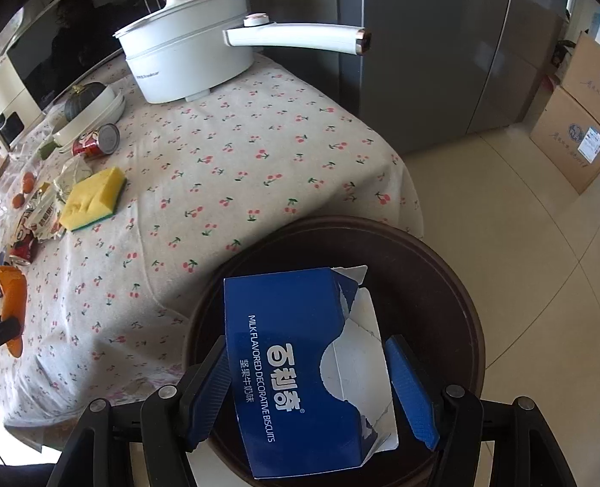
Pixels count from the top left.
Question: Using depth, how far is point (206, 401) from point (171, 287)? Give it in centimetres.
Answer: That's roughly 14.6 cm.

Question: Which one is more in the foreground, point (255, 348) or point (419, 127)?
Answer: It looks like point (255, 348) is nearer.

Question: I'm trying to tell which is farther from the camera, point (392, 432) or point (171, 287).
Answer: It would be point (171, 287).

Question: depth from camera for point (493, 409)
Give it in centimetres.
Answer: Its depth is about 5.7 cm.

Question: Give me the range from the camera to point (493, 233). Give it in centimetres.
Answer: Estimated at 52.5 cm.

